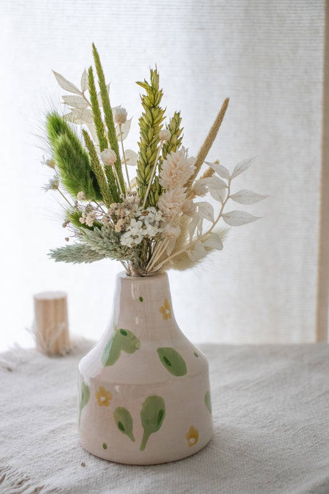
depth reading for the blurred wooden object at (51, 323) (centimetres): 73.1
depth to the green wheat stalk at (107, 115) (centimetres): 50.1
camera depth of the white glazed vase at (143, 381) (centimetres): 49.3
the dried flower arrangement at (144, 200) z-depth (centimetres): 50.1
distance the spot at pixel (158, 423) to the green wheat stalk at (107, 115) (centimetres): 19.3
estimated 3D distance, the blurred wooden object at (51, 323) to the white glazed vase at (143, 381) (centimetres): 25.4
the spot at pixel (133, 49) distance from lens (centimetres): 77.8
distance the spot at pixel (237, 97) to the dried flower arrangement at (144, 200) (centimetres): 32.6
